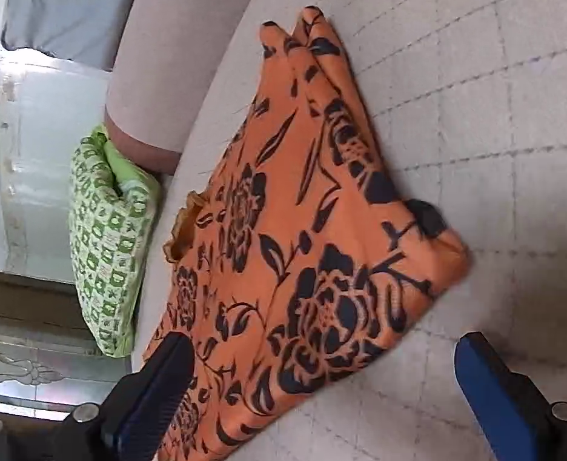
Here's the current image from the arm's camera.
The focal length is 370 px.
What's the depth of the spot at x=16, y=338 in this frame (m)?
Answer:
It's about 1.138 m away.
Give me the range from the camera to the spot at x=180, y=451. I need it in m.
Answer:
Estimated at 0.322 m.
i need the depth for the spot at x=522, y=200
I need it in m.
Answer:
0.102 m, roughly.
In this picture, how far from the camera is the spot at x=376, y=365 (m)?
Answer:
The camera is 0.152 m from the spot at x=376, y=365.
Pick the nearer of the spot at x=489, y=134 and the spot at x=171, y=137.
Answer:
Closer: the spot at x=489, y=134
